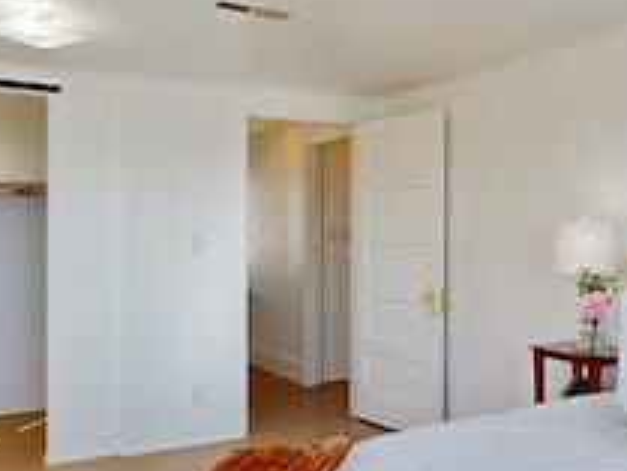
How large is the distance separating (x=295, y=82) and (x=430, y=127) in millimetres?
937

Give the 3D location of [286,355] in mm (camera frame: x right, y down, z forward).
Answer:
(-219, 1125, 7463)

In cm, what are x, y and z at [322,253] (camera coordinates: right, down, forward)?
(11, 16, 726)

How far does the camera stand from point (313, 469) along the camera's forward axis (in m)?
2.05

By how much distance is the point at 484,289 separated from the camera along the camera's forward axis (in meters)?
4.56

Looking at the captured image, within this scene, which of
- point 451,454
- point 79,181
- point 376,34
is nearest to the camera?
point 451,454

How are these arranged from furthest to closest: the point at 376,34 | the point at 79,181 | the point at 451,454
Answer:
1. the point at 79,181
2. the point at 376,34
3. the point at 451,454

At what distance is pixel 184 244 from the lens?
5085 mm

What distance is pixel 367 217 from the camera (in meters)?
5.42

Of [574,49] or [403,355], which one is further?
[403,355]

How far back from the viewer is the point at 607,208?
372 centimetres

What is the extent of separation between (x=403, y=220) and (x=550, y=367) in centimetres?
144

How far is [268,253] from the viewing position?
7.84 m

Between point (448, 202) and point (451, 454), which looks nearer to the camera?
point (451, 454)

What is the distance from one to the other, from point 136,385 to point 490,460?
127 inches

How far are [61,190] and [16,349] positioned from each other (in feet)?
5.71

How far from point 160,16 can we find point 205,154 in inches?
62.0

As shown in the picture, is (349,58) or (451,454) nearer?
(451,454)

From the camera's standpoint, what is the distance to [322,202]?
7.30 metres

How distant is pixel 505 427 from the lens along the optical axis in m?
2.48

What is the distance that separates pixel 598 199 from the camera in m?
3.78

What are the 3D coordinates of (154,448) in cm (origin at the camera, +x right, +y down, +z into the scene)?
(-95, 131, 498)

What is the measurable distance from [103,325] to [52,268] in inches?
17.8
